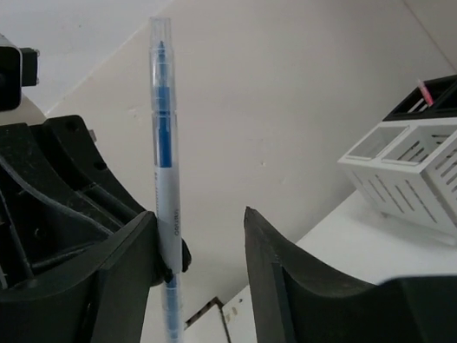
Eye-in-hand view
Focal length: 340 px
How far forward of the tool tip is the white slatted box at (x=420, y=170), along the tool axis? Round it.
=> The forward distance from the fingertips along the tool axis to the white slatted box at (x=420, y=170) is 18 centimetres.
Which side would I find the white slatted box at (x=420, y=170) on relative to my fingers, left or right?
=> The white slatted box at (x=420, y=170) lies to the gripper's right.
